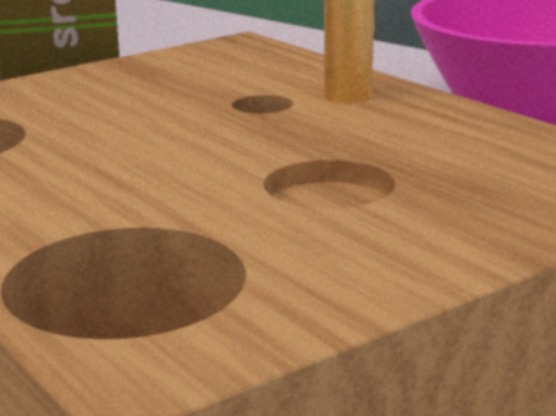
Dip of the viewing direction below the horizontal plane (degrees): 23
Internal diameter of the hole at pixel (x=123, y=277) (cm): 5.4
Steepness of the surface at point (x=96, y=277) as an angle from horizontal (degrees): 90
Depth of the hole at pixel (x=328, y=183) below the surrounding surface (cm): 0.7
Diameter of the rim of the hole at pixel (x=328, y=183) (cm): 3.4
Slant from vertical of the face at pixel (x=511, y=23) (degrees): 28
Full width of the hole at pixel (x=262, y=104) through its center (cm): 2.0
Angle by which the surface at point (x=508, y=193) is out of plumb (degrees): 90
